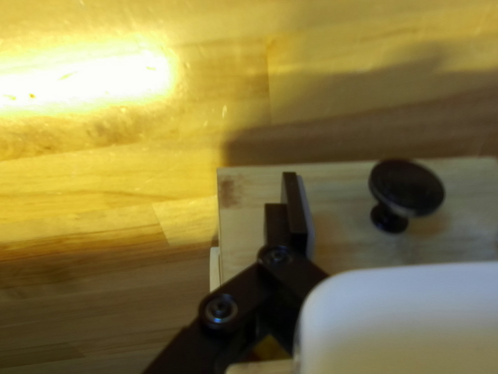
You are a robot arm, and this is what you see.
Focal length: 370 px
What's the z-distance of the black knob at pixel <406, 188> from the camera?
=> 5.9 inches
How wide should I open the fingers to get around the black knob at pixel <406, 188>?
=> 1.1 inches
